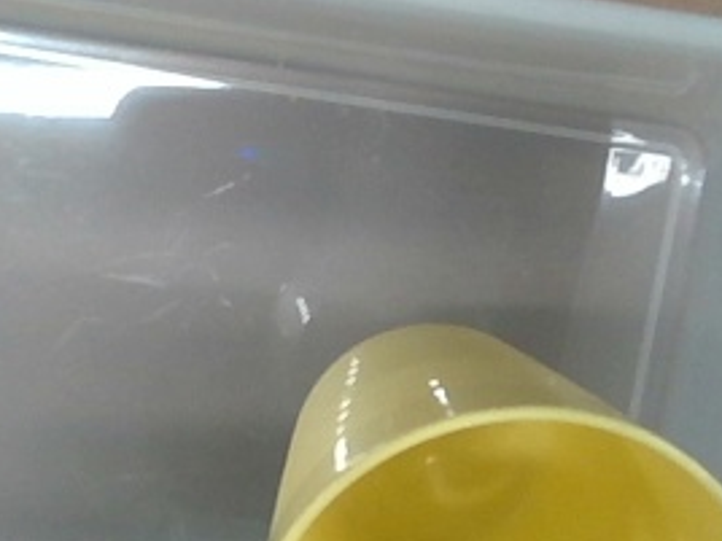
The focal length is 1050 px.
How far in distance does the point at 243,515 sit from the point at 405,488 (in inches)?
1.76

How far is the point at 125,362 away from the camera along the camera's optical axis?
0.826ft

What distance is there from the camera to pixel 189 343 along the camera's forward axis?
0.828 feet

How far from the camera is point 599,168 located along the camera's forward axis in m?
0.254

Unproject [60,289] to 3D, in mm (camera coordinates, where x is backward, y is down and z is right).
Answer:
(-248, 4, -72)

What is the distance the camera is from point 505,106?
0.817ft

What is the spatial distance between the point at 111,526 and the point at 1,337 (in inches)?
2.13

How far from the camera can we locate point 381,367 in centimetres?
21.3

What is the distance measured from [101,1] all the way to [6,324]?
0.087 m

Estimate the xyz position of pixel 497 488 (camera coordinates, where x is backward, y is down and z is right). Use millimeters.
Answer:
(-238, 49, 31)

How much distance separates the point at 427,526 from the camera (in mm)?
239

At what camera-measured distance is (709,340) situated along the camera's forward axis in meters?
0.262

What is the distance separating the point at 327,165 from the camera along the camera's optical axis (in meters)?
0.249

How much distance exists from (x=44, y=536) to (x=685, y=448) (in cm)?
16.2

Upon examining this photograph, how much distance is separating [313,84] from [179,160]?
1.43 inches

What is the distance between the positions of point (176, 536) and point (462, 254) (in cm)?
10.0

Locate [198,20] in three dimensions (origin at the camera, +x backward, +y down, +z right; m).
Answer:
(-0.217, -0.052, -0.034)

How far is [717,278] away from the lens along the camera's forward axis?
26.0 cm
